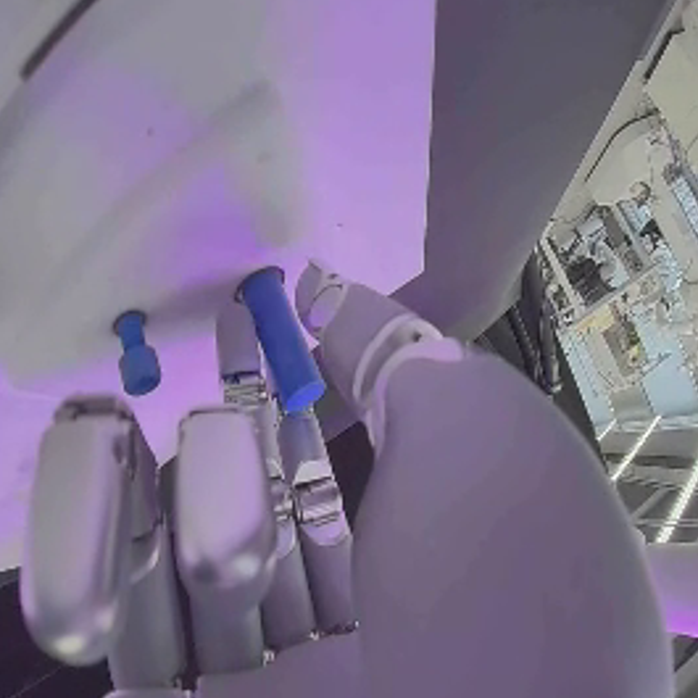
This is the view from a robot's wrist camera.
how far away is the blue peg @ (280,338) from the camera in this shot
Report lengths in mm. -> Approximately 130 millimeters.
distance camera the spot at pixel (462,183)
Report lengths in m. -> It's about 0.178 meters away.
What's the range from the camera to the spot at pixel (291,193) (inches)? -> 4.7 inches.
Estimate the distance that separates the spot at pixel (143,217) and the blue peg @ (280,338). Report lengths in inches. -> Close to 2.3 inches.
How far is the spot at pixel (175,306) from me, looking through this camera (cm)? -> 12.5 centimeters or so.
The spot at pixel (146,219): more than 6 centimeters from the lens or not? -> yep
